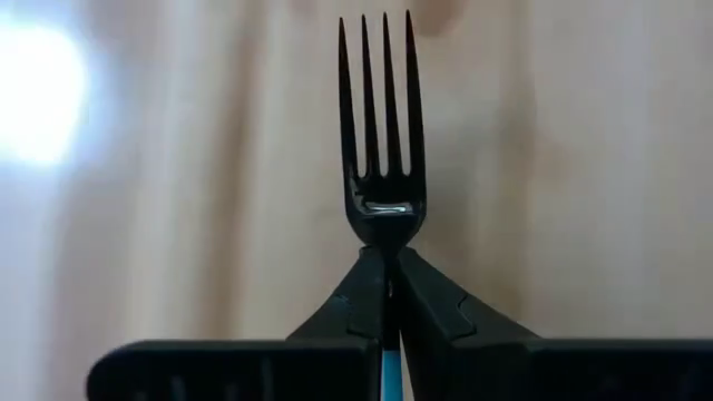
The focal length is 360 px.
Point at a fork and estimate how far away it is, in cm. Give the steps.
Location: (384, 198)
Edge pixels: (345, 208), (426, 204)
Apparent span = √((426 - 345)² + (208 - 204)²) = 81 px
Real span ≈ 2.2 cm
Distance from the camera = focal length · real span / apparent span = 360 · 2.2 / 81 = 9.8 cm
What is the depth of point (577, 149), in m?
0.11
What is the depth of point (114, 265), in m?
0.14
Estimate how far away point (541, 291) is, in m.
0.11
